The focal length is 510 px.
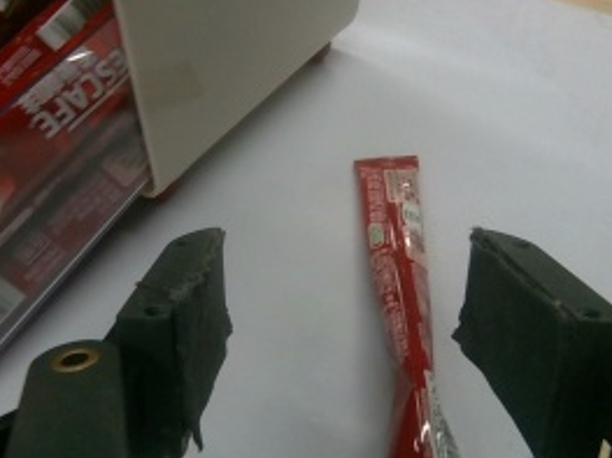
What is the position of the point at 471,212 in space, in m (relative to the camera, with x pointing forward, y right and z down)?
(0.204, 0.066, -0.007)

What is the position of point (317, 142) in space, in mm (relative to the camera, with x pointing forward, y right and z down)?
(226, 5, -38)

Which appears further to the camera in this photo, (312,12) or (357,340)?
(312,12)

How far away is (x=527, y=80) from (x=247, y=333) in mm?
208

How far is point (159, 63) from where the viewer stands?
0.477 feet

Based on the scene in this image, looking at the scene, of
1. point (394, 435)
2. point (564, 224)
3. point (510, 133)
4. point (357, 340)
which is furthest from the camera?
point (510, 133)

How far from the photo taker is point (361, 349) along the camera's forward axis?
16.2cm

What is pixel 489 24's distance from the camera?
1.012 feet

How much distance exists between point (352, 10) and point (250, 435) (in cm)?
20.7

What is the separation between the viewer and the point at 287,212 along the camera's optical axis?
198 millimetres

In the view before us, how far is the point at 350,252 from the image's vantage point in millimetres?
187

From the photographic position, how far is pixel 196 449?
139 millimetres

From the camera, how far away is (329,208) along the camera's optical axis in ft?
0.66

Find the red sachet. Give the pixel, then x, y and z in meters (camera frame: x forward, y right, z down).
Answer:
[406, 301], at (0.154, 0.030, 0.022)

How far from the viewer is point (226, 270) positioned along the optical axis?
7.01 inches

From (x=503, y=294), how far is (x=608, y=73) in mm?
256

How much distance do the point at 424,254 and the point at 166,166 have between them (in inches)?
3.68

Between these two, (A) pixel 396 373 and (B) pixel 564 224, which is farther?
(B) pixel 564 224
